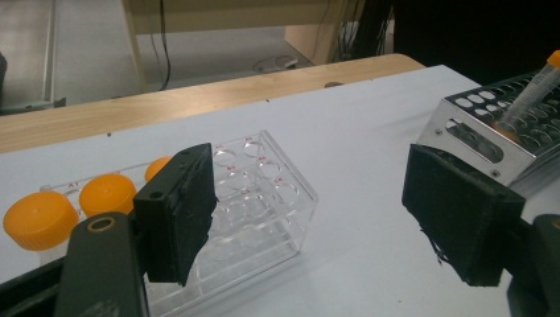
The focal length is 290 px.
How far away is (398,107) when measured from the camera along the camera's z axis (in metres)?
0.428

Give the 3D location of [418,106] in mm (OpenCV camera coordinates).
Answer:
(212, -80, 439)

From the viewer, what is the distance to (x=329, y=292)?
0.219 meters

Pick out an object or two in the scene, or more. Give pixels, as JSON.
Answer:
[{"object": "clear plastic rack", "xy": [264, 192]}]

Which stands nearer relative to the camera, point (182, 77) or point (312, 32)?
point (182, 77)

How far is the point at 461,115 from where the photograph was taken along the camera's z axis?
0.298 metres

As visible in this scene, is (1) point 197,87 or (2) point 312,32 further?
(2) point 312,32

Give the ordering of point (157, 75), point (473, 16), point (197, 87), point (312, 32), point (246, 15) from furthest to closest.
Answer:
point (312, 32) > point (157, 75) > point (246, 15) > point (473, 16) > point (197, 87)

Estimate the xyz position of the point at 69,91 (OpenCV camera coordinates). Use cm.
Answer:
(-110.1, -35.0, 148.9)

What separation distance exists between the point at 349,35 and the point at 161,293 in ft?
5.975

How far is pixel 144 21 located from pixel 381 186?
4.454 ft

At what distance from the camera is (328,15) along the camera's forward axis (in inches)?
64.31

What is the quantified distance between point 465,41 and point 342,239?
3.864ft

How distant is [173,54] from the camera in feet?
6.305

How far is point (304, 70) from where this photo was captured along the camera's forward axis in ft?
1.721

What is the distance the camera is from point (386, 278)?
0.763 ft

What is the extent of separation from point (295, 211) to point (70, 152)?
25.0 cm

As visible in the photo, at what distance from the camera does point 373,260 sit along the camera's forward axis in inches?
9.54
